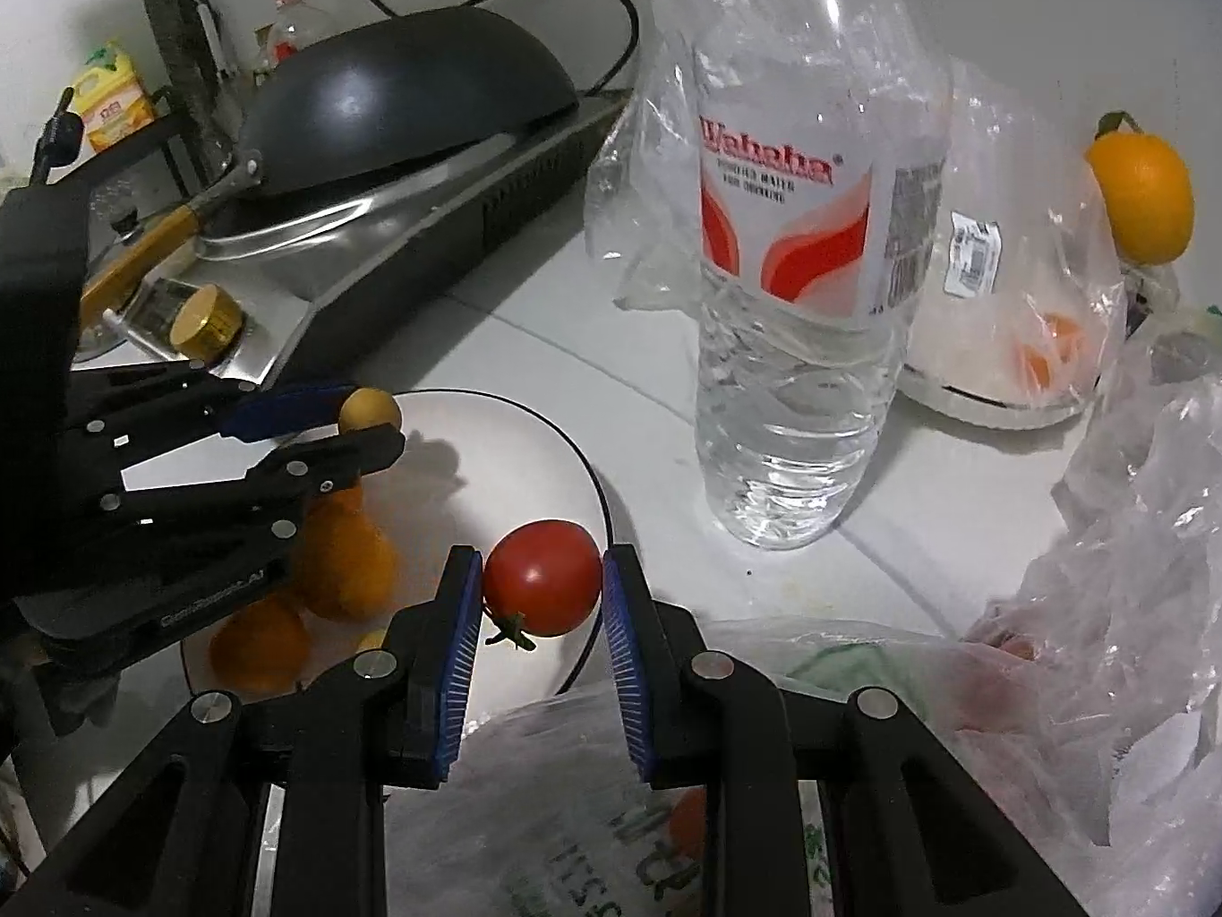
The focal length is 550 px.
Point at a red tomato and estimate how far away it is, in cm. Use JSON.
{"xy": [545, 571], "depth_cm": 11.4}
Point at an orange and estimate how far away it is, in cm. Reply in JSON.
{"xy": [261, 648], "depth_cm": 16.1}
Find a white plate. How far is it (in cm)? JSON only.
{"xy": [481, 470], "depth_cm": 23.2}
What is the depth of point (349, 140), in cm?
31.6
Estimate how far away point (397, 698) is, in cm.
7.4
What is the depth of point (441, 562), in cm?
20.9
